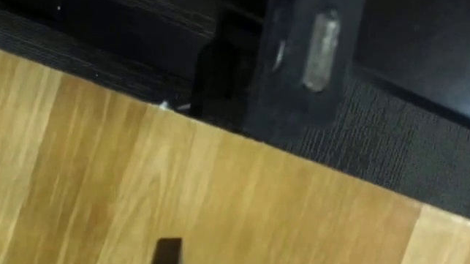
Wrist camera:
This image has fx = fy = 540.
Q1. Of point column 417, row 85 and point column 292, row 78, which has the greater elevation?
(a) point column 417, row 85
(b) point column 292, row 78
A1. (b)

